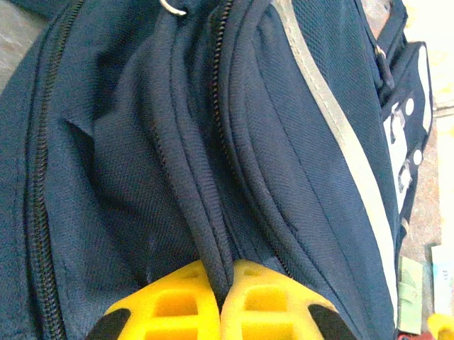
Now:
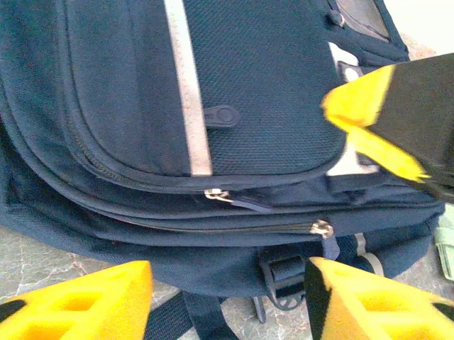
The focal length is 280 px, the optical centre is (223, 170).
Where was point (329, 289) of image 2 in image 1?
on the gripper
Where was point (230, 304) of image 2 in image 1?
out of view
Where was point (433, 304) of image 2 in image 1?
on the gripper
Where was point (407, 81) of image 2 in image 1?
moved
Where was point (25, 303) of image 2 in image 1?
on the gripper
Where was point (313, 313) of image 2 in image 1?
on the gripper
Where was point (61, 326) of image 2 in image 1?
on the gripper
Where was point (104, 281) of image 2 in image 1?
on the gripper
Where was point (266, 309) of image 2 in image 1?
out of view
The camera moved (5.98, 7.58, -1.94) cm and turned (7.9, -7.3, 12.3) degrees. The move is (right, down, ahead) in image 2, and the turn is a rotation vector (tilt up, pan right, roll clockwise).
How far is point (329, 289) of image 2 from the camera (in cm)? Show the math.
Match in image 1: it moves with the camera, so can't triangulate
Depth ≈ 7.2 cm
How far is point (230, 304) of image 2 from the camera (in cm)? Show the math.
Match in image 1: out of view, so can't triangulate
Depth ≈ 21.1 cm
